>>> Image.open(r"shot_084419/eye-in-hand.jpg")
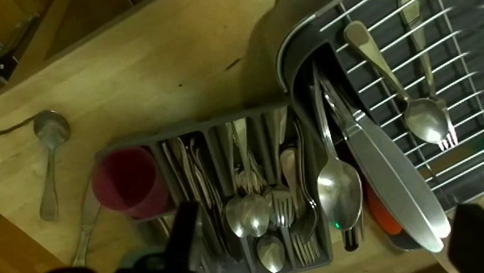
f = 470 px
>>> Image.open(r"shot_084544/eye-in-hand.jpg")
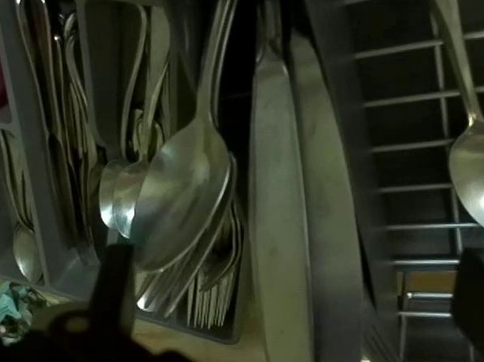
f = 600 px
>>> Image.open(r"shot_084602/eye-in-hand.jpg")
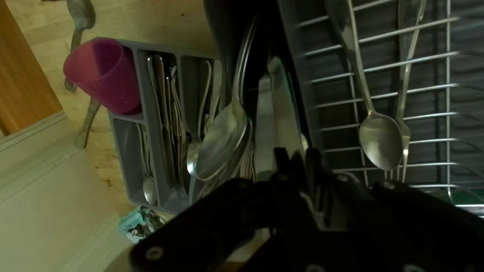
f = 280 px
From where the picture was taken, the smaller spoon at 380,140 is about 29.6 cm away.
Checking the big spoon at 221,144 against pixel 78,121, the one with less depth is the big spoon at 221,144.
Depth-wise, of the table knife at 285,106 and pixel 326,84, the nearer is the table knife at 285,106.
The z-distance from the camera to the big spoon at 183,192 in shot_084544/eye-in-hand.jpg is 23.2 cm.
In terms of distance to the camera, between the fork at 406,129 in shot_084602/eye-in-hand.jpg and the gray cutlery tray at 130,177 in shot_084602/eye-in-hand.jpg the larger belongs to the gray cutlery tray.
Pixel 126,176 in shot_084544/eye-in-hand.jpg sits 45.1 cm from the camera.
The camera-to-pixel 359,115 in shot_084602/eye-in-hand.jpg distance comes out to 31.1 cm.
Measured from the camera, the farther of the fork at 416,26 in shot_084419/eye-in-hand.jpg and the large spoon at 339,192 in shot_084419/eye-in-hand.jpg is the fork.
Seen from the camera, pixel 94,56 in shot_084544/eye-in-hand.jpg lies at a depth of 39.4 cm.
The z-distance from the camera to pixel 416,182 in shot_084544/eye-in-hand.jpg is 37.4 cm.
